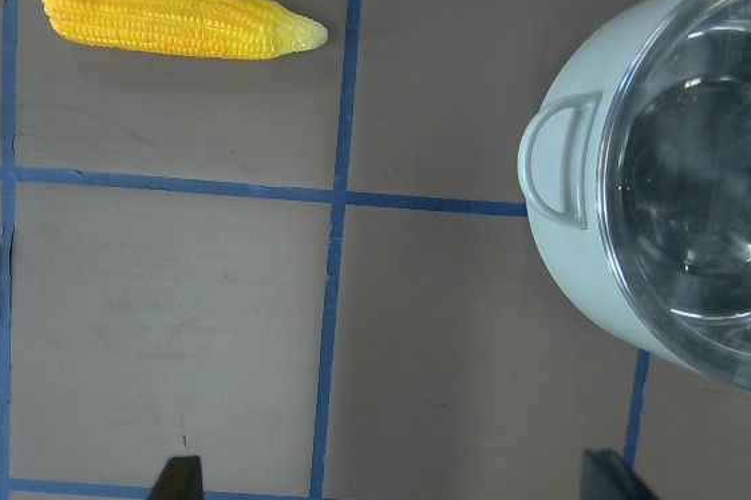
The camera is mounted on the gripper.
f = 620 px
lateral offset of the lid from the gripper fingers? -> right: 21.8 cm
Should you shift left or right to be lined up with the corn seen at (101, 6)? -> left
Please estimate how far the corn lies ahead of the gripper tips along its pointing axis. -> 25.2 cm
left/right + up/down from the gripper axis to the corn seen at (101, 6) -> left: 16.3 cm; up: 18.4 cm
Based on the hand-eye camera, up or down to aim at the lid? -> up
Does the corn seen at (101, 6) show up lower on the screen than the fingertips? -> no
